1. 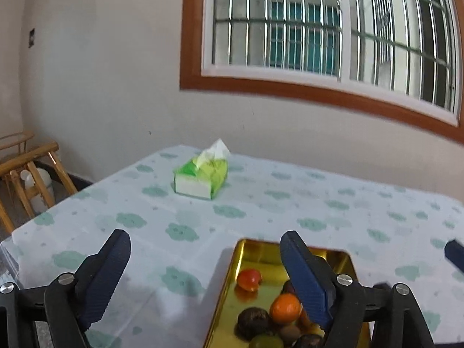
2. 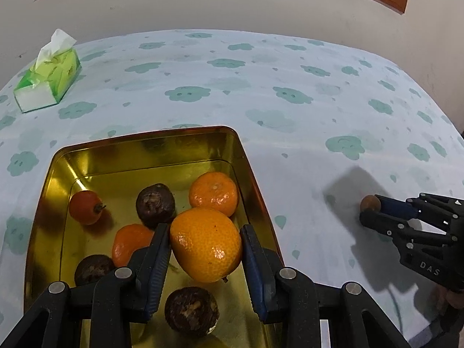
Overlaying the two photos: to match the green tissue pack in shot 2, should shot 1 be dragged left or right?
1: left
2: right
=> 1
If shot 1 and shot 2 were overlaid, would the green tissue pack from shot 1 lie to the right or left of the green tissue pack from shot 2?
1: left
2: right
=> 2
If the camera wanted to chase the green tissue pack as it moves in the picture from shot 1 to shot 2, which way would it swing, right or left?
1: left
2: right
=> 1
